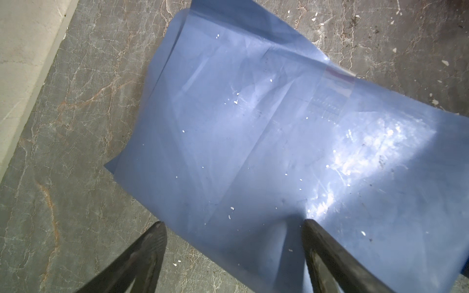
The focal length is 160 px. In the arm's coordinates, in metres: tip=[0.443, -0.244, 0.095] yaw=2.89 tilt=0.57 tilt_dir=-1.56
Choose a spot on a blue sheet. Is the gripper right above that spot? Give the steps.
Blue sheet: pixel (267, 141)
Where the gripper would land: (247, 196)
Gap right in the image ≈ 0.020 m
Gap up in the image ≈ 0.051 m
Image right, in the arm's axes = (cos(yaw), sin(yaw)) = (cos(2.89), sin(2.89)) = (-0.969, 0.249)
Image up, in the arm's axes = (-sin(yaw), cos(yaw)) = (-0.249, -0.969)
Move = gap right · image right + gap up · image up = 0.020 · (-0.969, 0.249) + 0.051 · (-0.249, -0.969) = (-0.032, -0.044) m
New position = tip + move = (0.443, -0.244) + (-0.032, -0.044) = (0.411, -0.288) m
Length of the move = √((-0.032)² + (-0.044)²) = 0.054 m
Lined up (within 0.02 m)? 0.054 ≥ 0.02, so no
